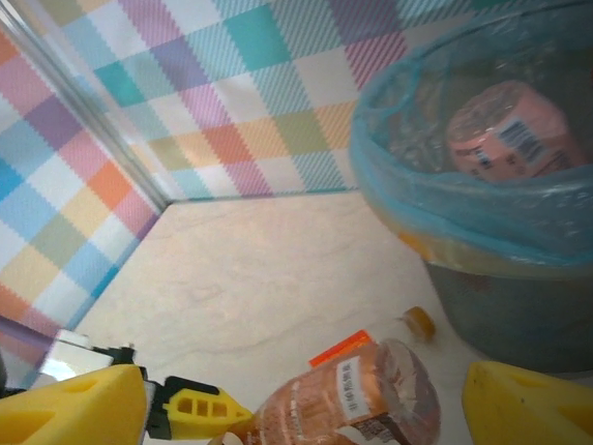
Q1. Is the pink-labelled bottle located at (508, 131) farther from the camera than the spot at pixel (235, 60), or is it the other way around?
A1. The spot at pixel (235, 60)

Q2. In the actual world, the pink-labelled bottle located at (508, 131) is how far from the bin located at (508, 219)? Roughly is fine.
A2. 6cm

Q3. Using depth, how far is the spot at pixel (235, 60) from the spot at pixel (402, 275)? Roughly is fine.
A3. 44cm

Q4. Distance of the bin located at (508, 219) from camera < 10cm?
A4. No

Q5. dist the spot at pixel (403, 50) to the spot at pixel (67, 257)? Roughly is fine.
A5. 77cm

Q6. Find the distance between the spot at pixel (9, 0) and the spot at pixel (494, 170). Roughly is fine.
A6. 90cm

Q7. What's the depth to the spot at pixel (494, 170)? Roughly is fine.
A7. 26cm

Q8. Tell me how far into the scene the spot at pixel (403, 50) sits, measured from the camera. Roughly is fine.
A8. 57cm

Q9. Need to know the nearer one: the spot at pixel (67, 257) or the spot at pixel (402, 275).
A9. The spot at pixel (402, 275)

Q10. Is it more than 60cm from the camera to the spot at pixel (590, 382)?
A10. No

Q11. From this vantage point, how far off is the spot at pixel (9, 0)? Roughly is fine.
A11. 76cm

